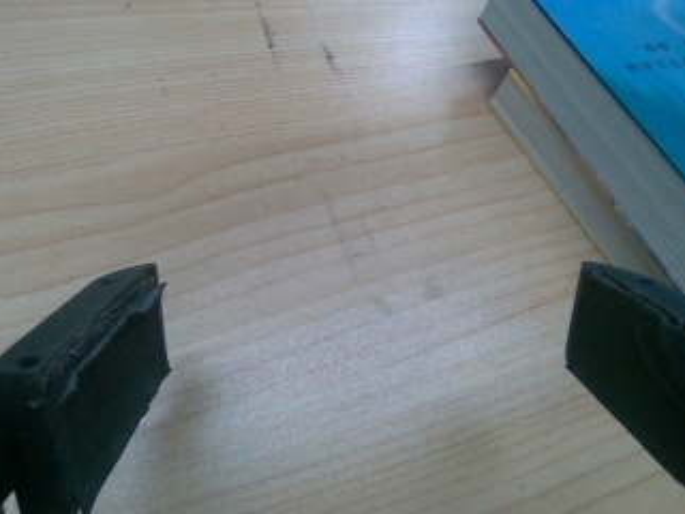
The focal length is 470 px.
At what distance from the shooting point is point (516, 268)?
0.479 feet

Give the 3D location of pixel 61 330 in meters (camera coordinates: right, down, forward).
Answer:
(-0.041, 0.011, 0.065)

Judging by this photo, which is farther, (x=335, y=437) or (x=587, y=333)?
(x=335, y=437)

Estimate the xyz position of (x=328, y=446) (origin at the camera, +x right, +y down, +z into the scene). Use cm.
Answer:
(-0.4, 4.6, 11.3)

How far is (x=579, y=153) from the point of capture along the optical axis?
148 mm

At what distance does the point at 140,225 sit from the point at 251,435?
6.8 cm

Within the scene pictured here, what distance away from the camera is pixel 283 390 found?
0.118 m

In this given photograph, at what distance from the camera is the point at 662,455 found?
0.076m

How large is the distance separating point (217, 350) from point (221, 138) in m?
0.072

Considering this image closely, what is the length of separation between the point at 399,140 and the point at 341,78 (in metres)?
0.035

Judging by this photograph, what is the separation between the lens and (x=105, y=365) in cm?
7.0

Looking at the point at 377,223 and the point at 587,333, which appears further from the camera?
the point at 377,223

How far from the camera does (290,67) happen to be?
17.4 centimetres

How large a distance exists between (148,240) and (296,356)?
5.5 centimetres

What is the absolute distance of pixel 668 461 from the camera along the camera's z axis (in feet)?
0.244

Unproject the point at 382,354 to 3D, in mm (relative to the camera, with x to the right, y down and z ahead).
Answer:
(10, 26, 126)

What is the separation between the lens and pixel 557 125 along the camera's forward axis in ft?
0.501

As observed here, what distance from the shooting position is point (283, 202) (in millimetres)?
144

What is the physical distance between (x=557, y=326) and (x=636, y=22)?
10.3 centimetres

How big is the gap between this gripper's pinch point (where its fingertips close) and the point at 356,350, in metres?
0.021

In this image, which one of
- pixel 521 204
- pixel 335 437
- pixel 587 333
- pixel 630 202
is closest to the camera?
pixel 587 333

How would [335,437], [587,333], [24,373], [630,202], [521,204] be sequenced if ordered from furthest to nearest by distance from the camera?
1. [521,204]
2. [630,202]
3. [335,437]
4. [587,333]
5. [24,373]

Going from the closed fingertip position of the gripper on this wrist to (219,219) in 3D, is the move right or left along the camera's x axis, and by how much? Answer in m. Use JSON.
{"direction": "left", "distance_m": 0.040}

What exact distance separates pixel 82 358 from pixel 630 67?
16.1cm

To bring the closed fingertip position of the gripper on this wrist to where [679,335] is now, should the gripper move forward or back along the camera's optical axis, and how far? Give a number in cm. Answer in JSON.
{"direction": "back", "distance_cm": 4.3}

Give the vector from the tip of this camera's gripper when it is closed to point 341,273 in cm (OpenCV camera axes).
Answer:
(-0.3, -0.3, 2.2)

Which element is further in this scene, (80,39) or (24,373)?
(80,39)
